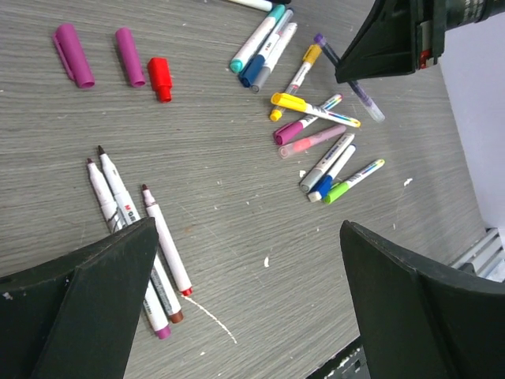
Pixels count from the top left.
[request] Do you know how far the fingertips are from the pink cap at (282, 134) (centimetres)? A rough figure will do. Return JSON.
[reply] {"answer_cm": 18}
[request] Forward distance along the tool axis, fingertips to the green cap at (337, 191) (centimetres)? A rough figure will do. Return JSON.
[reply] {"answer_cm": 14}
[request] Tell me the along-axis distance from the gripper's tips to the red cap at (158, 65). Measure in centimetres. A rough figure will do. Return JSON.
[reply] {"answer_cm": 15}
